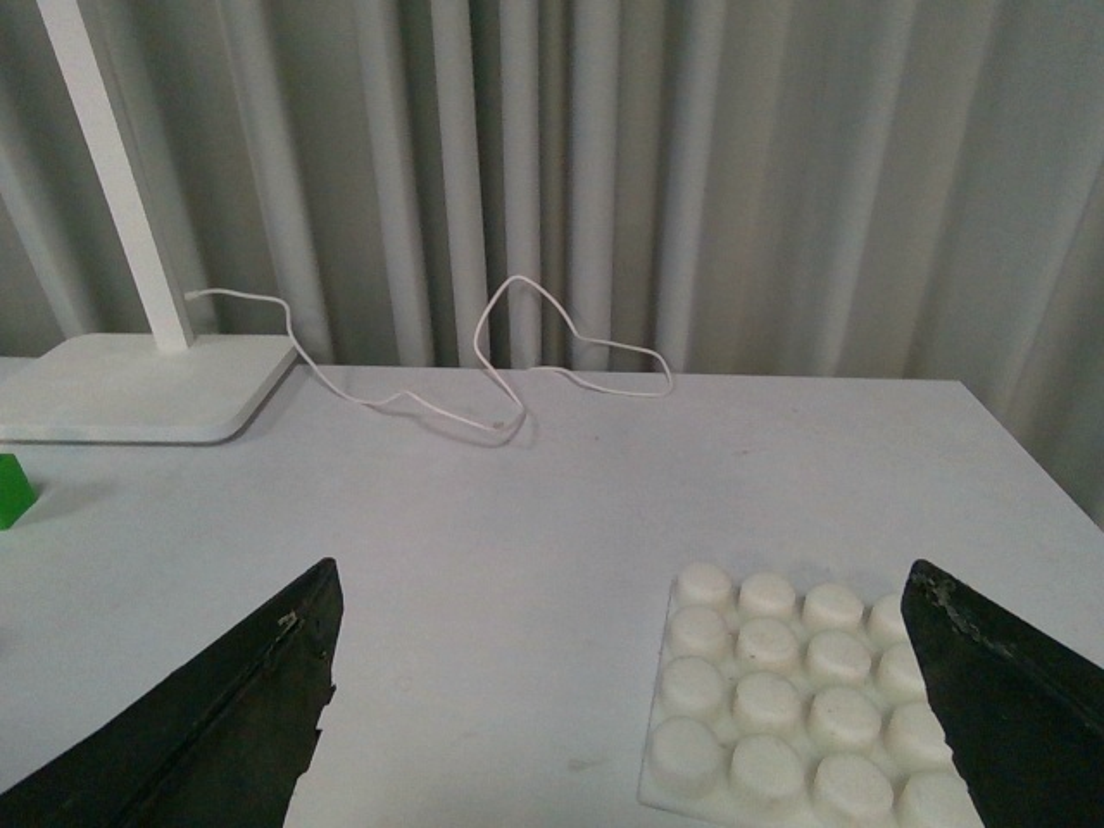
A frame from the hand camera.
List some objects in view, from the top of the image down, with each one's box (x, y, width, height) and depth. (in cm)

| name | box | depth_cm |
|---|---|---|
| white stand | [0, 335, 295, 108] | 52.7 |
| green block | [0, 454, 36, 76] | 41.8 |
| white muffin tray | [638, 562, 344, 266] | 29.5 |

